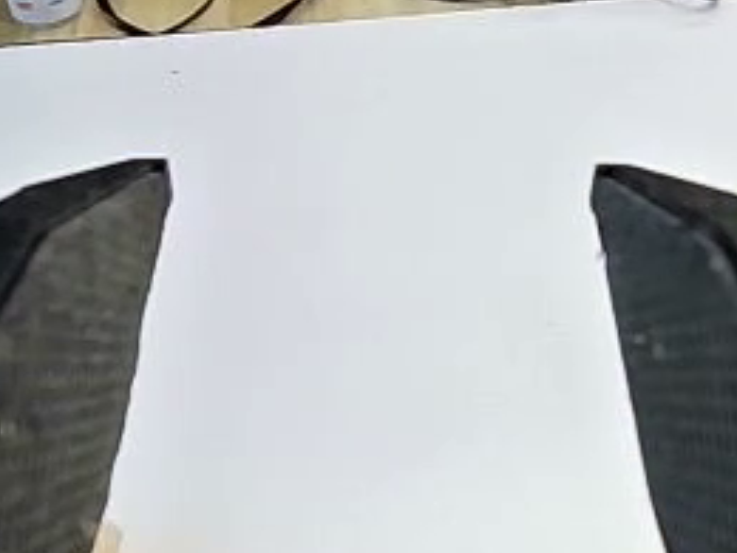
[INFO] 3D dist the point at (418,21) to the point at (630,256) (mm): 369
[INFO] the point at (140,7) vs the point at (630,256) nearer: point at (630,256)
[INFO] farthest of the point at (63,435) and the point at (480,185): point at (480,185)
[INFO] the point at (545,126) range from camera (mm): 384
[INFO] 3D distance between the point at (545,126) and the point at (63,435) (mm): 336
